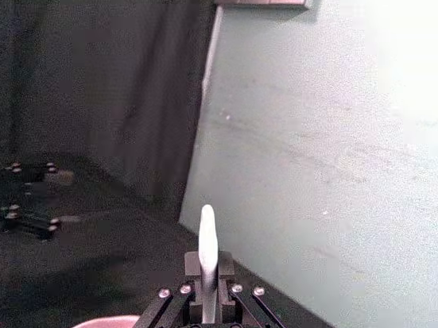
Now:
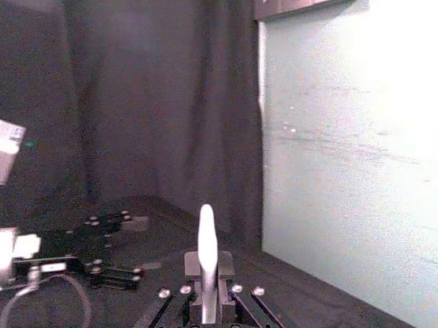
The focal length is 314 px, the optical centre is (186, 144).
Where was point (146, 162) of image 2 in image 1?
[80, 120]
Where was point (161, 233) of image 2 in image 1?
[83, 193]
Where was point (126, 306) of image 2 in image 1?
[36, 257]
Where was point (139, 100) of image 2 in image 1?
[83, 55]
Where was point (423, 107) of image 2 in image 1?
[338, 119]
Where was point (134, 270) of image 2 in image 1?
[52, 220]
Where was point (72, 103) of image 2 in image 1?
[8, 41]
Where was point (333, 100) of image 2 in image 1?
[268, 96]
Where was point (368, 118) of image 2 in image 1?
[293, 119]
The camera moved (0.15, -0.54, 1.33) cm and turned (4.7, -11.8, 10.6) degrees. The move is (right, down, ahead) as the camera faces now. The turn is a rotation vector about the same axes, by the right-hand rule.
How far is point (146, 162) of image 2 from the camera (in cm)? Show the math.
Same point in image 1: (80, 120)
Lens distortion: small
Without the rotation = (80, 120) rotated by (-4.7, 11.8, -10.6) degrees = (148, 159)
Disparity in y = 159 - 162 = -3 px, too small to triangulate
Depth ~ 78.3 cm
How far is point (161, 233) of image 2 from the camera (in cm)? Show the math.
Same point in image 1: (83, 193)
Lens distortion: small
Without the rotation = (83, 193) rotated by (-4.7, 11.8, -10.6) degrees = (162, 229)
Disparity in y = 229 - 233 = -4 px, too small to triangulate
Depth ~ 61.1 cm
